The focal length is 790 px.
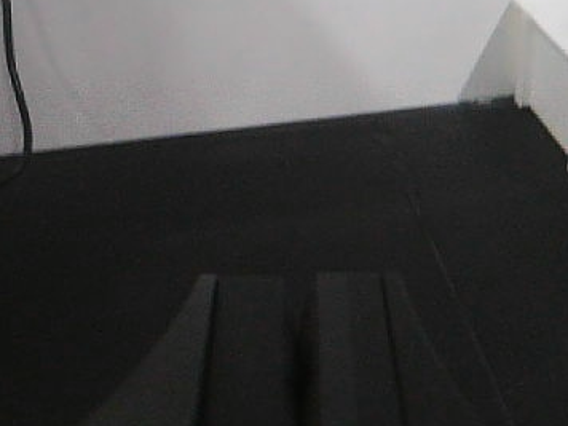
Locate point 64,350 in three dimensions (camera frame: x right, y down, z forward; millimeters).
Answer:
(-156, 96, 579)

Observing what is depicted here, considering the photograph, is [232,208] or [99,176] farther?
[99,176]

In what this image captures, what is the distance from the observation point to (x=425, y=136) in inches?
30.38

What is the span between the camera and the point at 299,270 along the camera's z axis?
62.8 cm

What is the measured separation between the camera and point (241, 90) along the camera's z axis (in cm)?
79.1

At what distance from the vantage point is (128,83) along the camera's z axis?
0.78 meters

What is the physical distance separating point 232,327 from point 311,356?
13mm

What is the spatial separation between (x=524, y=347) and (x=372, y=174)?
0.766ft

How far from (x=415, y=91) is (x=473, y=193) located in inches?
6.68

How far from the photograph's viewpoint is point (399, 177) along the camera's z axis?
718 millimetres

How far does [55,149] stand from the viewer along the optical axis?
81.0cm

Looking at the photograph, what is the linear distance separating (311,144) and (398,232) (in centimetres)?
16.3

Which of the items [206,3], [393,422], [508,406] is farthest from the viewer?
[206,3]

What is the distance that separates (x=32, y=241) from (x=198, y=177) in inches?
6.19

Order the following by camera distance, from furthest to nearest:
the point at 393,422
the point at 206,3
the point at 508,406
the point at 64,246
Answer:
the point at 206,3
the point at 64,246
the point at 508,406
the point at 393,422

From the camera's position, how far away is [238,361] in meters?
0.10

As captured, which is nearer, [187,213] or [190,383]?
[190,383]

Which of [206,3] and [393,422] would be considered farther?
[206,3]

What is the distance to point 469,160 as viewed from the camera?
2.394 feet

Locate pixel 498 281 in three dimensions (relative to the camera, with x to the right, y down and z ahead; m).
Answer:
(0.161, 0.051, 0.596)

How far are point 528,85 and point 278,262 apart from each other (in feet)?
1.09

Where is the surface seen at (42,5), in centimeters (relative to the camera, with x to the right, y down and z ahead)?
(-22.4, -19.2, 72.1)

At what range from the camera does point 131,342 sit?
1.903 ft
